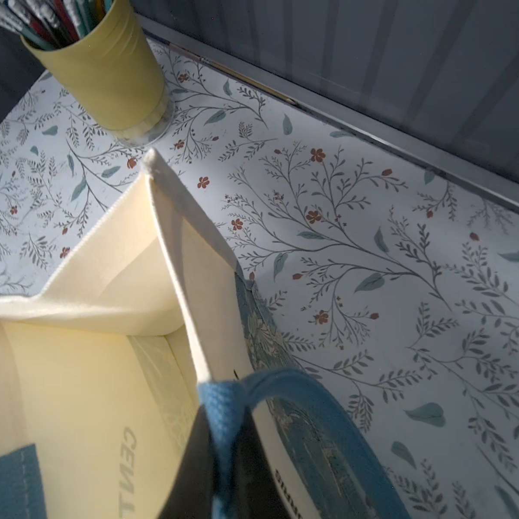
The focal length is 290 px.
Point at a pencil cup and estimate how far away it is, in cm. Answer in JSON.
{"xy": [108, 71], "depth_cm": 30.0}
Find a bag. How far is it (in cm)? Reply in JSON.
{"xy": [2, 390], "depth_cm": 12.8}
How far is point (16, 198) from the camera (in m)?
0.453
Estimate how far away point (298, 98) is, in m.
0.379
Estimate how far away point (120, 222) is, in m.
0.118
